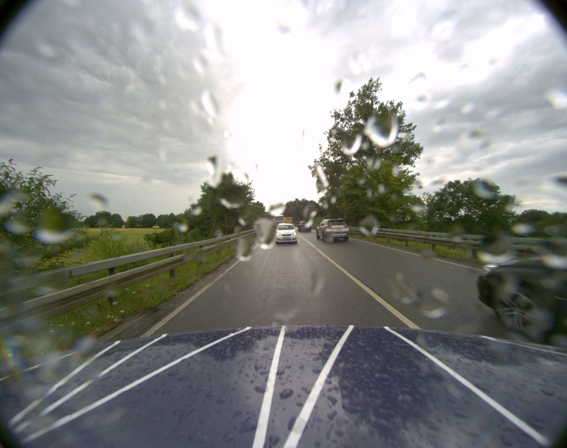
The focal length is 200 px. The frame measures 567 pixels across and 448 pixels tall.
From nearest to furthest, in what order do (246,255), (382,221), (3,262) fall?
(3,262), (246,255), (382,221)

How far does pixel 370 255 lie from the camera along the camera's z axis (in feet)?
30.3

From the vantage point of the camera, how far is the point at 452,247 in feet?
25.8

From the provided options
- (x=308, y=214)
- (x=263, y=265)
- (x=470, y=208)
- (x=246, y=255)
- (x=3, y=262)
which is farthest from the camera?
(x=308, y=214)

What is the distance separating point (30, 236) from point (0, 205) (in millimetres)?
769

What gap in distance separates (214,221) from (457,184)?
3864 cm

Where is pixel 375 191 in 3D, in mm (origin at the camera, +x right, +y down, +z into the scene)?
(10453, -3915, 22772)

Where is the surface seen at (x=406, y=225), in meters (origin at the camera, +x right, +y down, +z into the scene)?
(13.76, -0.07, 22.56)

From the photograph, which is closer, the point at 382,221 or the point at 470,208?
the point at 382,221

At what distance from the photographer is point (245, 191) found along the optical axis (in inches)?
1110

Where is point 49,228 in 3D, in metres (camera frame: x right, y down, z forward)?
(-4.58, 0.05, 3.87)

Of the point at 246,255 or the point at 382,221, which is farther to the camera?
the point at 382,221

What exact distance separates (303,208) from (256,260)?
69977mm

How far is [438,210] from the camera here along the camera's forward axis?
1332 inches

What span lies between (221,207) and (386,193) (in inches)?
748

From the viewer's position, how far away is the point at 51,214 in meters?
4.10

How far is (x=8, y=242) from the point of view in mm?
3786

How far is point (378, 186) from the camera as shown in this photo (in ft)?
70.8

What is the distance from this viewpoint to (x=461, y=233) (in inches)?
1211

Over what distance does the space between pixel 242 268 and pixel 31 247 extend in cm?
518

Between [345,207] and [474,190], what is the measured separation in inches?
711

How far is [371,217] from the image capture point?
89.3 ft

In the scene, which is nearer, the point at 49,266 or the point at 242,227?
the point at 49,266
